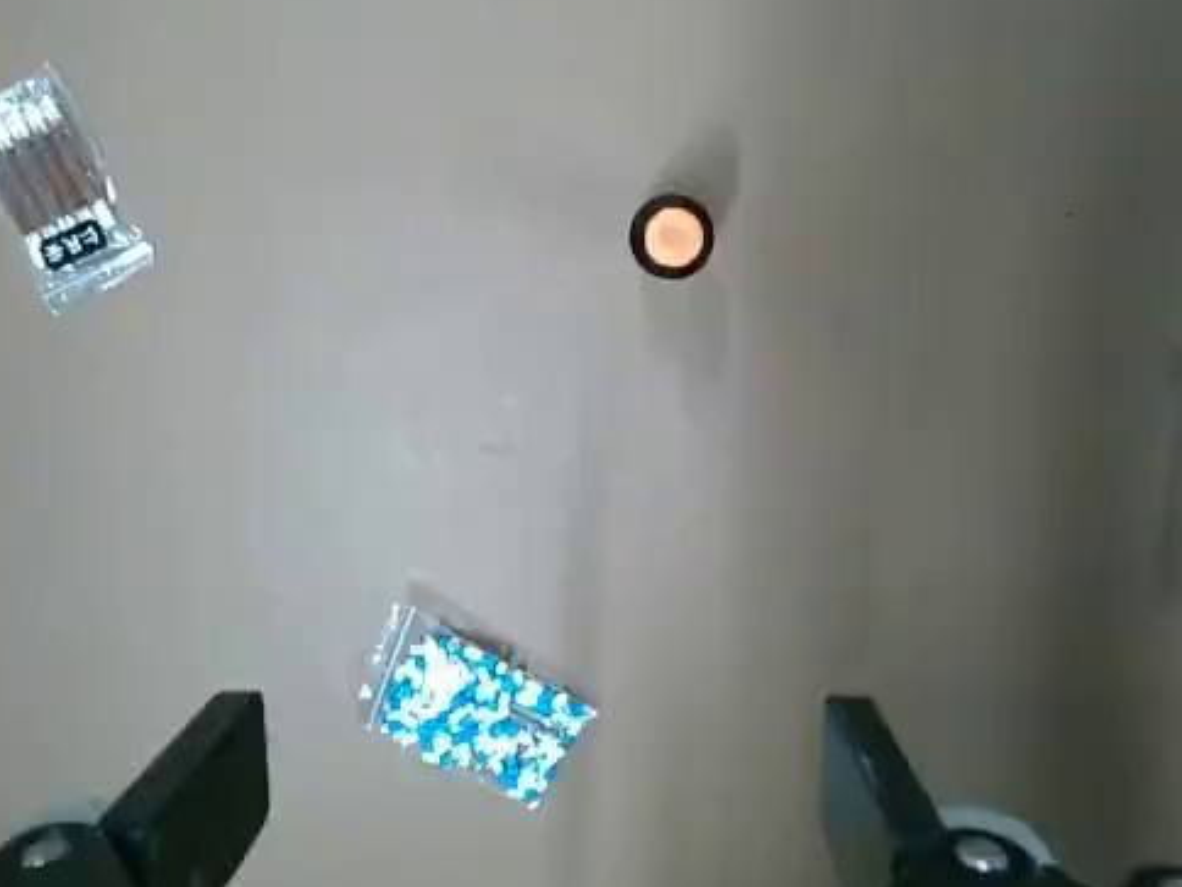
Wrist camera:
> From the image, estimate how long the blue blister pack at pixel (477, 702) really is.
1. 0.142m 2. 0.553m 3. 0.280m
1
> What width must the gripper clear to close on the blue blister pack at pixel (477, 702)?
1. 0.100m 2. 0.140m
1
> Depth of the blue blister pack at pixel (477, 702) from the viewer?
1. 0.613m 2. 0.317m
1
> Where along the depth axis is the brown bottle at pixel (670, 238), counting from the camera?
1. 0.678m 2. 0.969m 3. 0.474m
3
